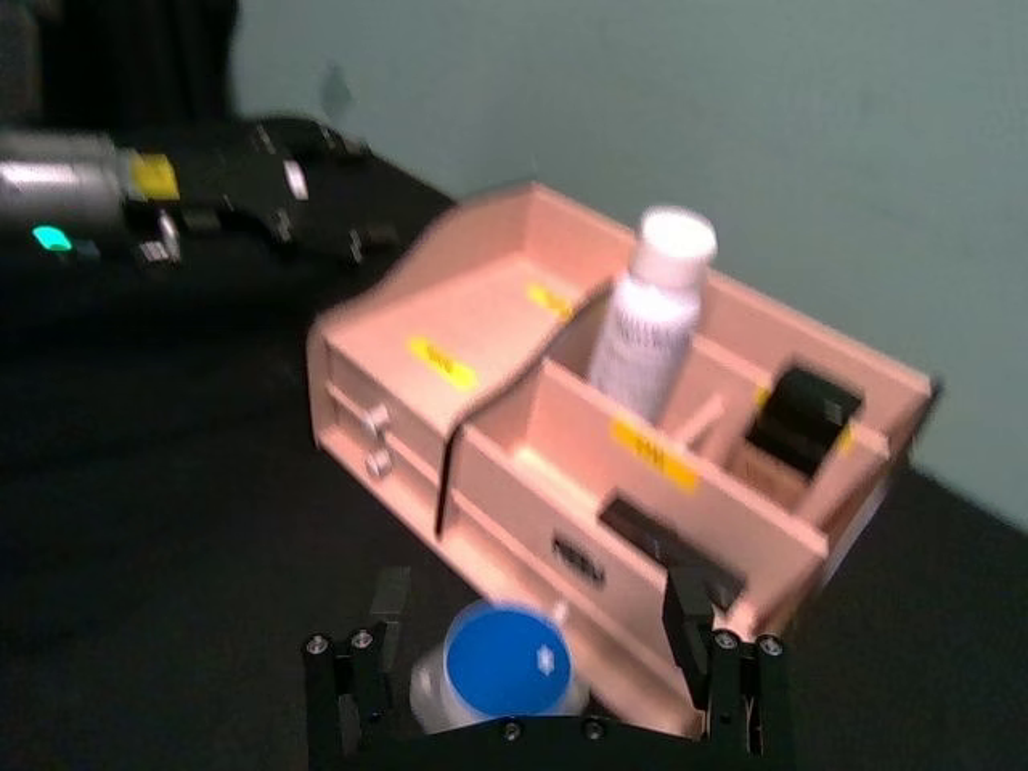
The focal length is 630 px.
Before the grasp: does the white bottle fit within a 3 cm grip aperture? Write 1 for yes and 0 for no.

0

how long the white bottle is? In centimeters, please. Roughly is fine.

10

How far from the camera would you say the blue-lidded jar is? In centimeters, please. Roughly is fine.

26

